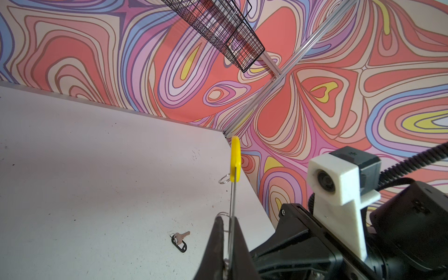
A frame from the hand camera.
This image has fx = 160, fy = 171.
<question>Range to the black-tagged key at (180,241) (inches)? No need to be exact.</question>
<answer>16 inches</answer>
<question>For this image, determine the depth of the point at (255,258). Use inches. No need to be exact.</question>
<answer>5 inches</answer>
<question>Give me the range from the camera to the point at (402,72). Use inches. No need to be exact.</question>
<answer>22 inches</answer>
